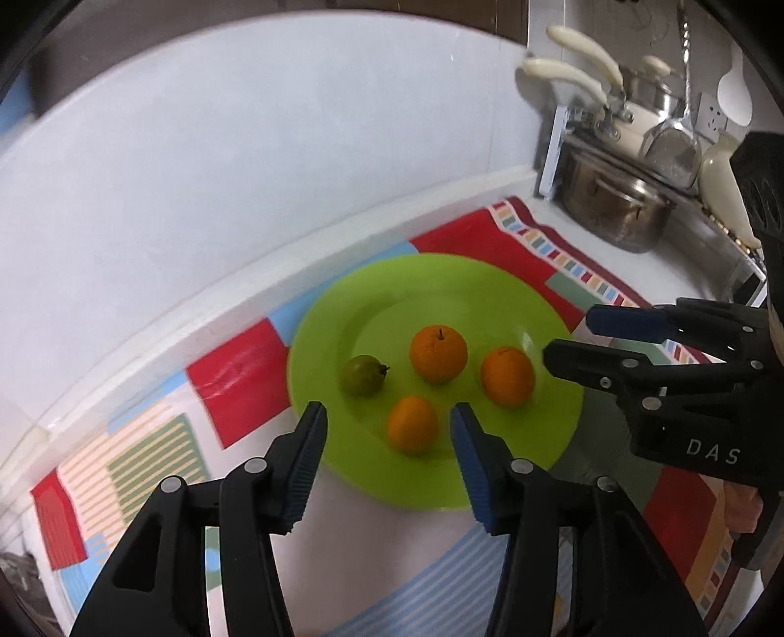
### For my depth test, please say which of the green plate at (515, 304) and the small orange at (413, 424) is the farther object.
The green plate is further.

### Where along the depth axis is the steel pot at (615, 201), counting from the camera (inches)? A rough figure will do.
It's roughly 11 in from the lens.

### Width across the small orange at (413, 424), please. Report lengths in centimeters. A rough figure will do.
About 3 cm across.

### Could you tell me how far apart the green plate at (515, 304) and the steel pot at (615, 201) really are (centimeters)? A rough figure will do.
About 25 cm apart.

